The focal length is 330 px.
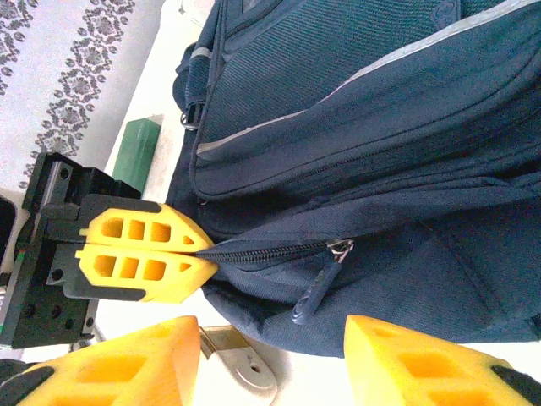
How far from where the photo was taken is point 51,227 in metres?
0.166

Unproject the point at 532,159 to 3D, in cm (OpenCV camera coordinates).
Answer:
(11.1, -2.0, 13.9)

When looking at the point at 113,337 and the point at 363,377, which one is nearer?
the point at 363,377

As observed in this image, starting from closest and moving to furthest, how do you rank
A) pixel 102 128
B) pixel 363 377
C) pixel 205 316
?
pixel 363 377, pixel 205 316, pixel 102 128

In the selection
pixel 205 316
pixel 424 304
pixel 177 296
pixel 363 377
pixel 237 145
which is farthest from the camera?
pixel 205 316

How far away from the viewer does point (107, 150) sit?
0.681 m

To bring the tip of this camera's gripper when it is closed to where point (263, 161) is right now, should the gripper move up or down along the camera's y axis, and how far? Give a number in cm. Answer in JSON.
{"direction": "up", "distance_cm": 6.4}

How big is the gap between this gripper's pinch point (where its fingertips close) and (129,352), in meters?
0.039

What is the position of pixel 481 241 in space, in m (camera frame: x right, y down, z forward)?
(0.091, 0.015, 0.143)

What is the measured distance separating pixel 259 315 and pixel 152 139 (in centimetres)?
41.0

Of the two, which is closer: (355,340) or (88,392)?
(88,392)

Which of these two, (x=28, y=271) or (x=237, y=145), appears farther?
(x=237, y=145)

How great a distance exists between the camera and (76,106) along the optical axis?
622mm

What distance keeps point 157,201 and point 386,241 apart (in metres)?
0.380

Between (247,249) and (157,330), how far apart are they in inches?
3.14

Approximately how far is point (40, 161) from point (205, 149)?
0.105m

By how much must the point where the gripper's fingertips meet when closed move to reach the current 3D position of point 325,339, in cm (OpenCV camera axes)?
(2.5, 2.6, 5.9)

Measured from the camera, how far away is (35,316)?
0.160 meters

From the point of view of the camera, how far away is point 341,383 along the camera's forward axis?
24.4 cm

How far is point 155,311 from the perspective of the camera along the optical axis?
0.414m

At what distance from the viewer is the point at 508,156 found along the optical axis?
143 mm

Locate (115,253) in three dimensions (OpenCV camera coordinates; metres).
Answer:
(-0.077, 0.023, 0.164)

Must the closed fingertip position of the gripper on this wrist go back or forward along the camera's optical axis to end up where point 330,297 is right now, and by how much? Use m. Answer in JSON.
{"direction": "forward", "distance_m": 0.064}

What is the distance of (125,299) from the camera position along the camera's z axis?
16.0 cm

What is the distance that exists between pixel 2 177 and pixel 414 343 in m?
0.717

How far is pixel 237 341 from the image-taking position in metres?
0.298

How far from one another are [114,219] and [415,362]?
15.1 centimetres
